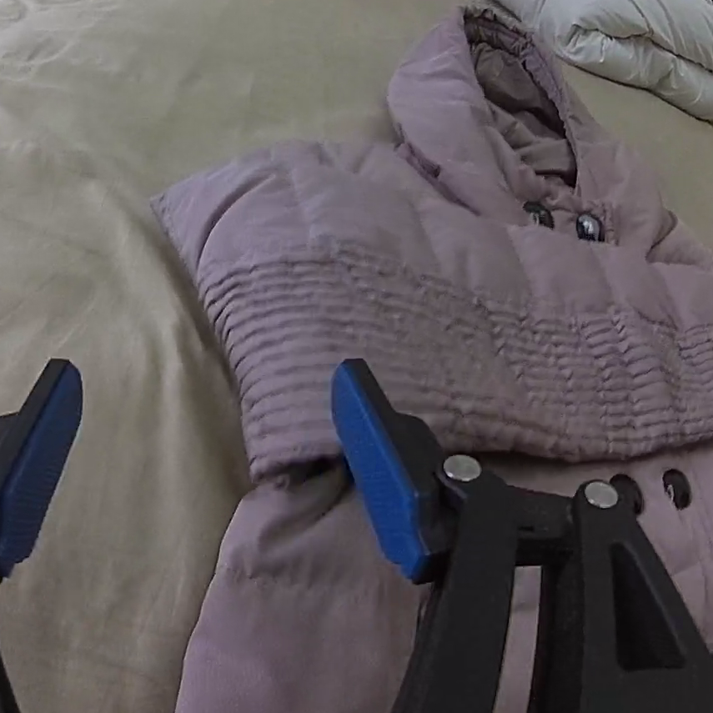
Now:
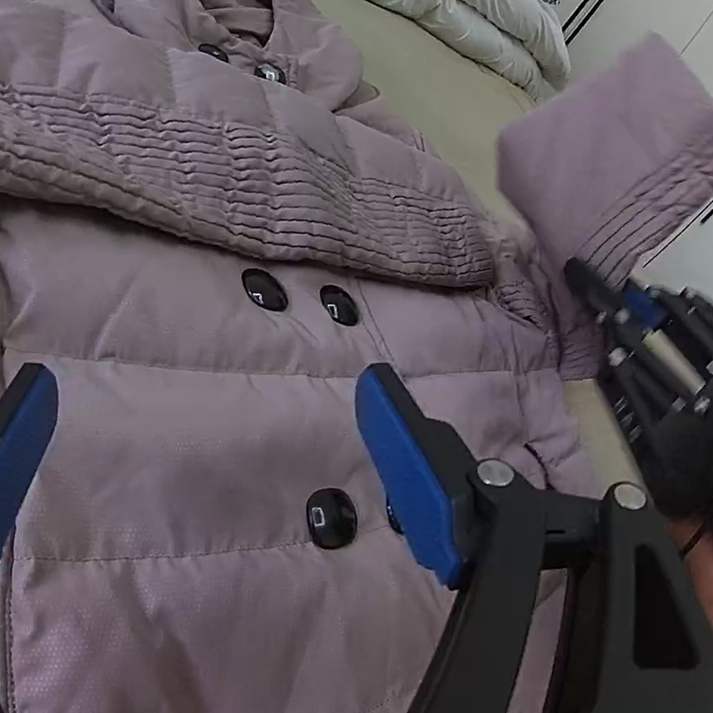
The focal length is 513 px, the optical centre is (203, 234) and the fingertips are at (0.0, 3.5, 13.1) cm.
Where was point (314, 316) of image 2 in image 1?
[663, 509]
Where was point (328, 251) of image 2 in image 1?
[675, 434]
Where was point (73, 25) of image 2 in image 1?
[422, 209]
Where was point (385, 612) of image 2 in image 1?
out of view
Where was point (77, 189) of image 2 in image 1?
[510, 440]
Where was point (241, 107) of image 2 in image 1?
[586, 289]
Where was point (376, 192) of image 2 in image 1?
[698, 341]
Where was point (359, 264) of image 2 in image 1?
[694, 437]
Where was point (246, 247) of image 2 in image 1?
[618, 452]
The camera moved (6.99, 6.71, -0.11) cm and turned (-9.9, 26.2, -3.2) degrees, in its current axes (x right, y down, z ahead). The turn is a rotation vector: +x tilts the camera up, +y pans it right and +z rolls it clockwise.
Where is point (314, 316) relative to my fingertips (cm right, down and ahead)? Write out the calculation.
Same point in image 1: (663, 509)
Lens distortion: too large to triangulate
Depth by eye: about 24.1 cm
Right of the camera: about 5.4 cm
Down from the camera: about 4.0 cm
From the fingertips = (right, down, depth) - fingertips = (5.4, 4.0, 24.1) - (0.0, 3.5, 13.1) = (5.4, 0.5, 11.0) cm
Between the fingers? no
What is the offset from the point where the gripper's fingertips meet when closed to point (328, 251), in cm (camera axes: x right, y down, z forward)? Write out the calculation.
Same point in image 1: (675, 434)
Lens distortion: too large to triangulate
Depth by eye: about 25.9 cm
Right of the camera: about 6.5 cm
Down from the camera: about 0.9 cm
From the fingertips = (right, down, depth) - fingertips = (6.5, 0.9, 25.9) - (0.0, 3.5, 13.1) = (6.5, -2.6, 12.8) cm
Between the fingers? no
